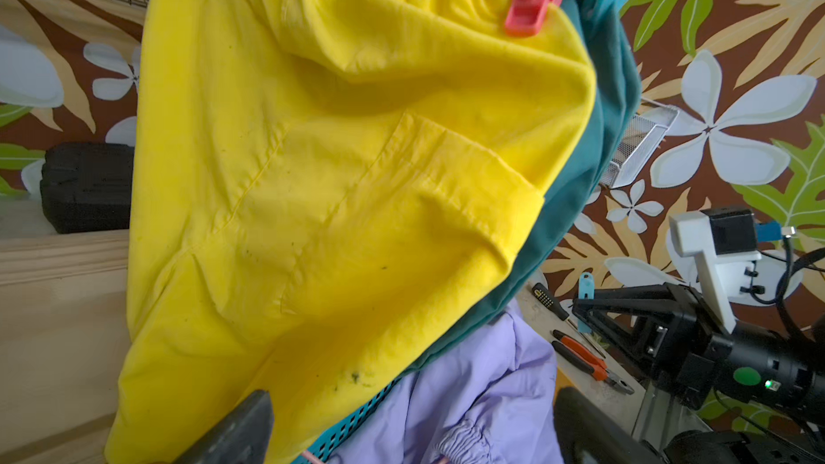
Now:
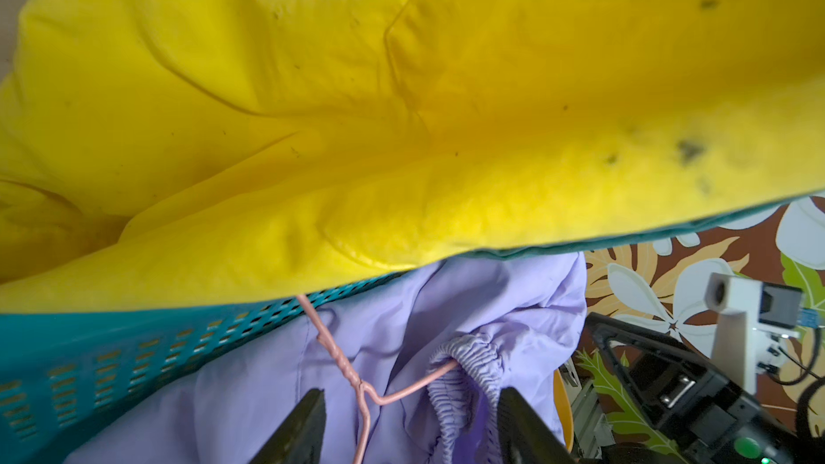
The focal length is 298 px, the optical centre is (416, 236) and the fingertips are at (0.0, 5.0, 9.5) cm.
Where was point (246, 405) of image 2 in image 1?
out of view
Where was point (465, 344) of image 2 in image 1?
[450, 439]
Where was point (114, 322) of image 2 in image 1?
out of view
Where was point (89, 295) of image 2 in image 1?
out of view
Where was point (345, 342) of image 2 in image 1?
out of view
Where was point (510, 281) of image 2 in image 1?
[473, 364]
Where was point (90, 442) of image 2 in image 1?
out of view
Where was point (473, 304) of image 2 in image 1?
[451, 399]
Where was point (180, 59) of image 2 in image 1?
[195, 350]
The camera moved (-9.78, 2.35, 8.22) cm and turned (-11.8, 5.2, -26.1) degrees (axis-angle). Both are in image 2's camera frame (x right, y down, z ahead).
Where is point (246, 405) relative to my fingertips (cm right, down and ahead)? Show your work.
In image 1: out of view, so can't triangulate
Depth: about 15.3 cm
Right of the camera: about -8.7 cm
Down from the camera: about 8.1 cm
From the fingertips = (right, down, depth) - fingertips = (-8.7, 8.1, 15.3) - (0.0, 5.0, 9.5) = (-8.7, 3.1, 5.8) cm
Between the fingers? no
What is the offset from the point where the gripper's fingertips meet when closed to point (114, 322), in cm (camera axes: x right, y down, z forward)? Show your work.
In image 1: out of view, so can't triangulate
Depth: about 8.9 cm
Right of the camera: about -9.0 cm
Down from the camera: about 2.4 cm
From the fingertips = (right, down, depth) - fingertips = (-9.0, 2.4, 8.9) - (0.0, 5.0, 9.5) = (-9.0, -2.6, -0.6) cm
Between the fingers? no
